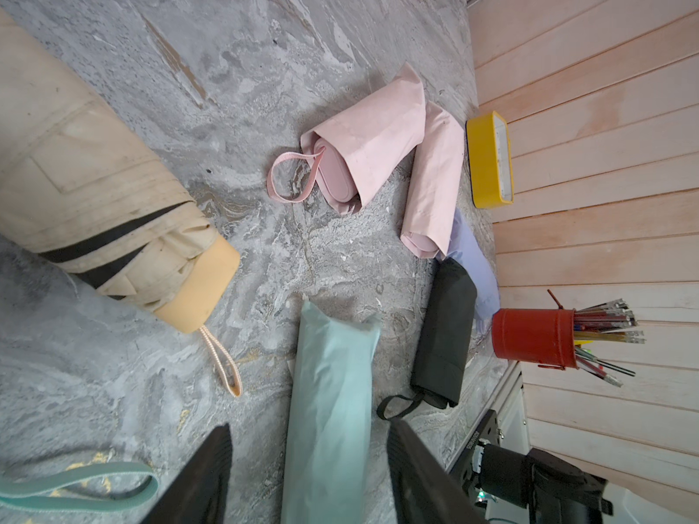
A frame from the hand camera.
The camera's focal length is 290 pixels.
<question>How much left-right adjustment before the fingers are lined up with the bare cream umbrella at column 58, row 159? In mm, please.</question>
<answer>For the bare cream umbrella at column 58, row 159: 89 mm left.</answer>
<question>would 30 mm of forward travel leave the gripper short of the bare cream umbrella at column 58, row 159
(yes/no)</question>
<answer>yes</answer>
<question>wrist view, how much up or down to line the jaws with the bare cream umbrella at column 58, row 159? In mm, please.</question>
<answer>About 73 mm up.</answer>
